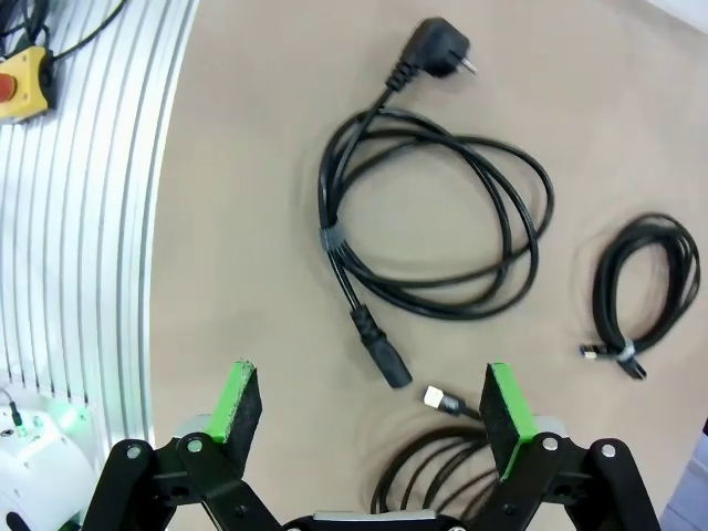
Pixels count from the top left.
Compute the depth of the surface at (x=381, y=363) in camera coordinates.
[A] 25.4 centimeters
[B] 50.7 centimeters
[A]

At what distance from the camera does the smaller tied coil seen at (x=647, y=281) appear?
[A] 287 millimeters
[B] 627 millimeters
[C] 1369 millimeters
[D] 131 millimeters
[A]

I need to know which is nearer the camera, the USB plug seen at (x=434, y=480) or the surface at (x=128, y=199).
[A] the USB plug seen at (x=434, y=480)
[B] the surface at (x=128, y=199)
[A]

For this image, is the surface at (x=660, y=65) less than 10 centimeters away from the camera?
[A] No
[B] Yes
[A]

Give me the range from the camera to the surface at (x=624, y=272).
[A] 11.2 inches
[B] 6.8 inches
[A]

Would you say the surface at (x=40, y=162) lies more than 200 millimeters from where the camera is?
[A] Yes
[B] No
[A]

